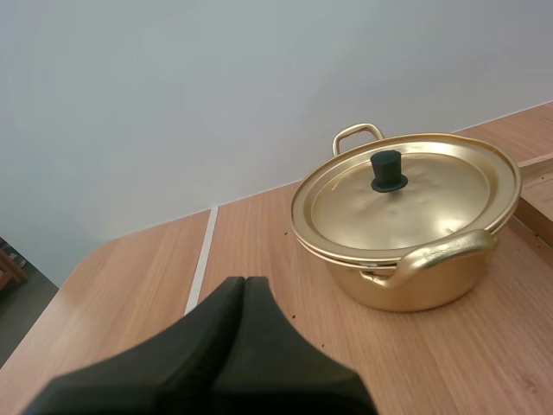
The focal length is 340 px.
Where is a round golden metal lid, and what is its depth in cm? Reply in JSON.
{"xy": [463, 186], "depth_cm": 23.3}
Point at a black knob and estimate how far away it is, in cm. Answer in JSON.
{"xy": [386, 162], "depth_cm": 24.2}
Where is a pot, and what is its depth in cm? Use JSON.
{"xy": [403, 213], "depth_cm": 22.7}
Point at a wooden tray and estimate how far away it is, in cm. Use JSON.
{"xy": [534, 211], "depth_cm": 26.7}
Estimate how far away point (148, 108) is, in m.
0.41
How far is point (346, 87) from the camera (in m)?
0.41
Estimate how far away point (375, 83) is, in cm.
41.2
